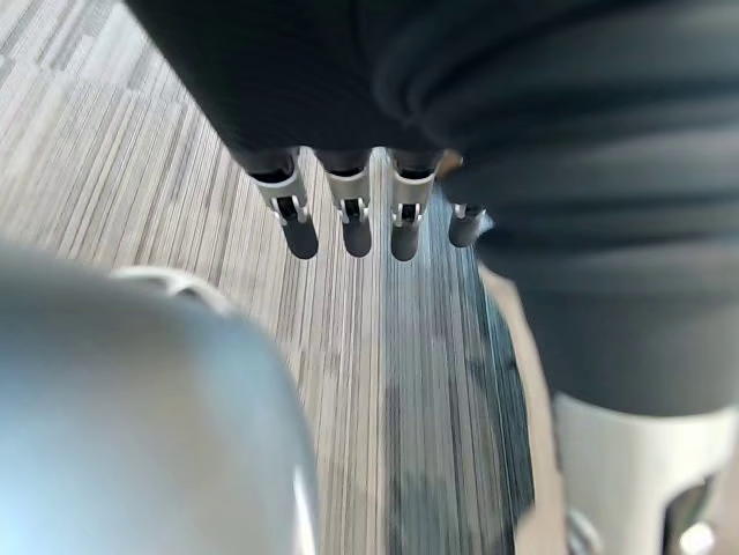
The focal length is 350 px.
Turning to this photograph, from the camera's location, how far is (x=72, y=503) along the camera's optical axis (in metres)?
0.119

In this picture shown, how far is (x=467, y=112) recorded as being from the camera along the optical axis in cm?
6.1

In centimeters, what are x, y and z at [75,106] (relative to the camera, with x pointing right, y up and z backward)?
(-55.4, 33.0, -63.6)

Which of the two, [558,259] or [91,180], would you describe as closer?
[558,259]

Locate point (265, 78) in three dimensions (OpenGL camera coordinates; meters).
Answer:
(-0.023, 0.043, -0.071)

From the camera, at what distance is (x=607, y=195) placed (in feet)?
0.176

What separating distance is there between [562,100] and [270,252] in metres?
0.658

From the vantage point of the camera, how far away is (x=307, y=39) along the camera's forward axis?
0.208 ft

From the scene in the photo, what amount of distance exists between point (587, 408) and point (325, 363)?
0.589 m

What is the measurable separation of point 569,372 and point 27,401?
183 mm

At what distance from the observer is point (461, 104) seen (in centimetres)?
6.0

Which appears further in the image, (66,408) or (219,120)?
(66,408)

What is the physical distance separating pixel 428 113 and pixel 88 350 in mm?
177

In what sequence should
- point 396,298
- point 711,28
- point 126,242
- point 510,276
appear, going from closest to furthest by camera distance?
point 711,28 < point 510,276 < point 126,242 < point 396,298

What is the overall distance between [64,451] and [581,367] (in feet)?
0.562

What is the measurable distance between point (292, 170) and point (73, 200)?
2.204ft

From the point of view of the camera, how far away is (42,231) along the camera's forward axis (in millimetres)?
548

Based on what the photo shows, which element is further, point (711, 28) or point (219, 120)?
point (219, 120)

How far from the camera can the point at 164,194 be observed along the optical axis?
2.075ft

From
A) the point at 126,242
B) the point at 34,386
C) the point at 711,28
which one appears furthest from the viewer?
the point at 126,242

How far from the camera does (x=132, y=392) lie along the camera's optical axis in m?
0.158

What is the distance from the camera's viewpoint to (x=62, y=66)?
2.151 feet

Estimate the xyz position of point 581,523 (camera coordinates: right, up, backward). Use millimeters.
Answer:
(48, -56, -83)
